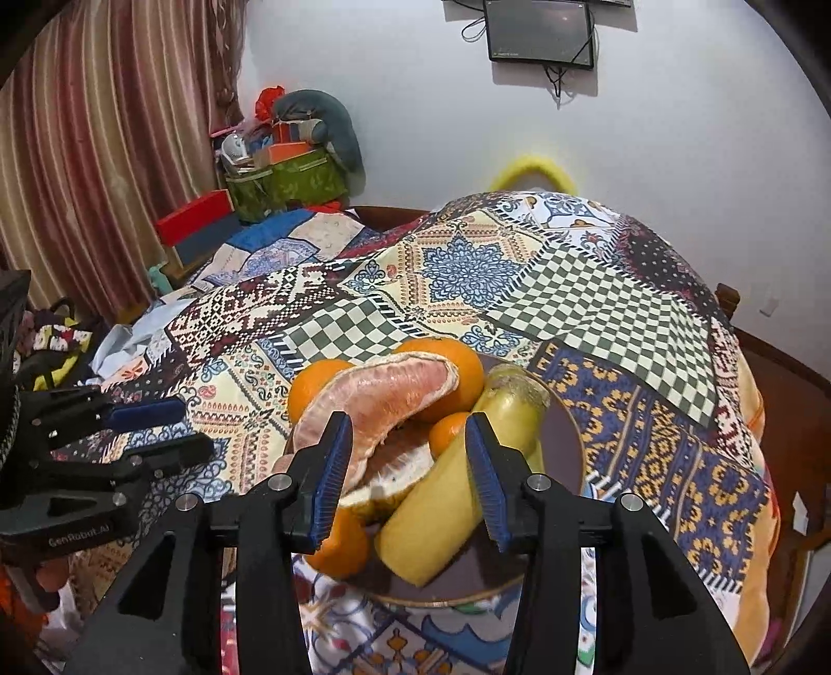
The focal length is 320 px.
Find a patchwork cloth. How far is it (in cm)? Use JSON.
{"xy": [506, 272], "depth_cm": 37.6}
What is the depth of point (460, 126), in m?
1.121
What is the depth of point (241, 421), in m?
0.232
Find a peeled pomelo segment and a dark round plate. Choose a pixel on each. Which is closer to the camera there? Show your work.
Peeled pomelo segment: pixel (382, 392), depth ≈ 16.7 cm
Dark round plate: pixel (480, 570), depth ≈ 13.3 cm
Depths: 13.3 < 16.7
Answer: dark round plate
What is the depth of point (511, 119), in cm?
99.7
